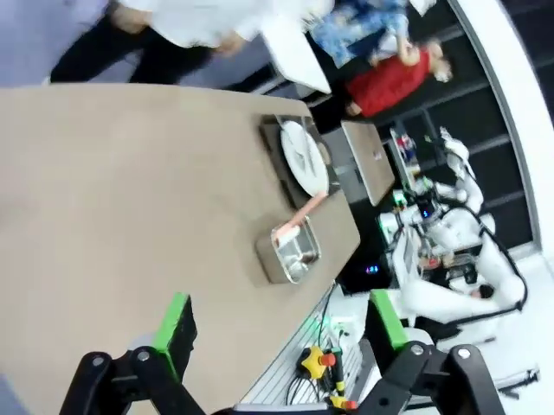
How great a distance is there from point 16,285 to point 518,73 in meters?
4.28

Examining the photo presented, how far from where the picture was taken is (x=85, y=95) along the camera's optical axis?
0.41 metres

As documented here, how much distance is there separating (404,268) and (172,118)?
2.11 meters

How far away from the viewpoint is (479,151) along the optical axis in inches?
131.90

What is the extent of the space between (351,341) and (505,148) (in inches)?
139.47

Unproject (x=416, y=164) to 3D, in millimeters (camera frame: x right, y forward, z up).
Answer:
(1965, 4055, 663)

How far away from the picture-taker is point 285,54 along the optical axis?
1.22 meters

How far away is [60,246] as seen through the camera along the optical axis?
0.33 metres

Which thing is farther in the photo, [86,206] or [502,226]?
[502,226]

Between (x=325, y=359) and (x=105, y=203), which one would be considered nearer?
(x=105, y=203)

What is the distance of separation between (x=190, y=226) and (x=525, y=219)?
4474 millimetres

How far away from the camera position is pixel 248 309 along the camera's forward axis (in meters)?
0.58

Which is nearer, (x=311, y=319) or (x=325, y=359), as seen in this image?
(x=325, y=359)

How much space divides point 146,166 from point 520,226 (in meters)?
4.58

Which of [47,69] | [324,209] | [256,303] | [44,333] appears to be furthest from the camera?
[47,69]

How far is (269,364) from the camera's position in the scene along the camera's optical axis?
0.57 meters

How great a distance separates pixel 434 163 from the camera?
3898 millimetres

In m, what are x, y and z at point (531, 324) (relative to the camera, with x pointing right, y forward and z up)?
(2.602, 2.279, -1.144)

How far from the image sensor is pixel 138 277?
0.41 meters

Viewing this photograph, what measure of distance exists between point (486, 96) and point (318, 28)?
8.738 feet

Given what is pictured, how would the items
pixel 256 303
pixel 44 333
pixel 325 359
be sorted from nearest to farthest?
1. pixel 44 333
2. pixel 256 303
3. pixel 325 359

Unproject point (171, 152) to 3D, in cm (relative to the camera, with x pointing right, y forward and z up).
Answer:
(-18.7, 53.7, 10.7)

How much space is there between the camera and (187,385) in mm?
413
